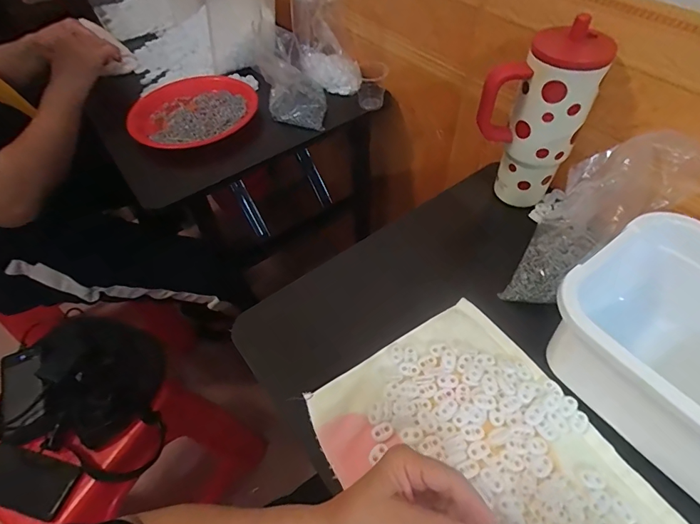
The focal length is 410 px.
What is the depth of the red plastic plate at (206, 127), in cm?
78.7
